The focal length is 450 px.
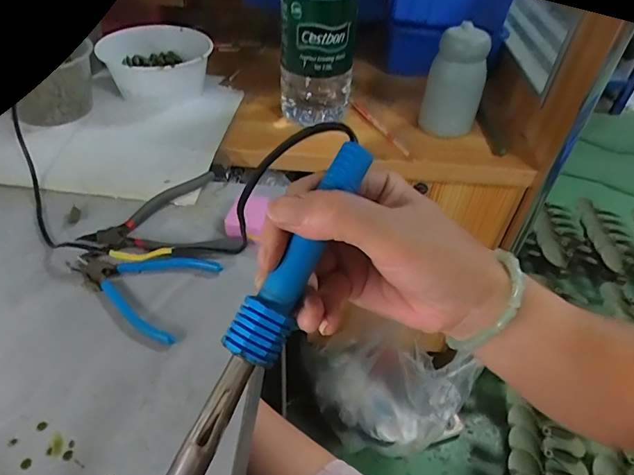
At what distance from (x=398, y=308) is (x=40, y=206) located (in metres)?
0.48

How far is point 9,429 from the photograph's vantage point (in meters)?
0.34

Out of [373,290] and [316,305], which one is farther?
[373,290]

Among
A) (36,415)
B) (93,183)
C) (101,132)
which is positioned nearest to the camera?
(36,415)

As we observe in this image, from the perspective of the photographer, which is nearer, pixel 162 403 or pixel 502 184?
pixel 162 403

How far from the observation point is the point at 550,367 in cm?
28.0

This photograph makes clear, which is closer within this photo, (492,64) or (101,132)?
(101,132)

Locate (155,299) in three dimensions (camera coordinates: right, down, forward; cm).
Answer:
(-16.1, 6.2, 44.5)

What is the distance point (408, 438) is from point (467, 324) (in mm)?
774

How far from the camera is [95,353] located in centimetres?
39.5

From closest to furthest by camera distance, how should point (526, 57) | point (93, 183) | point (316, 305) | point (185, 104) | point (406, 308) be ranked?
1. point (316, 305)
2. point (406, 308)
3. point (93, 183)
4. point (185, 104)
5. point (526, 57)

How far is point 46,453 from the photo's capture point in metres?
0.33

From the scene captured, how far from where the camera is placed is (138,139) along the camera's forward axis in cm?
64.1

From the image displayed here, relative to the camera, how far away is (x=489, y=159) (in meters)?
0.68

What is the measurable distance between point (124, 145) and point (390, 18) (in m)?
0.55

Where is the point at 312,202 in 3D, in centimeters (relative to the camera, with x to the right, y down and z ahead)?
(-0.2, -1.5, 19.6)

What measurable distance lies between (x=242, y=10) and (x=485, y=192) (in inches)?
23.24

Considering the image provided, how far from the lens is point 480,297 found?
234 millimetres

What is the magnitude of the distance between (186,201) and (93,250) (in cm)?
12.9

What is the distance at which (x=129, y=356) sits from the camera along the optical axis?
0.40 m

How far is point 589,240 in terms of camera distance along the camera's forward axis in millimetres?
1525

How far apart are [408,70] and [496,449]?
0.90 m

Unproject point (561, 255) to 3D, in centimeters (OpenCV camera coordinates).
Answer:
(80.9, 6.0, 149.3)
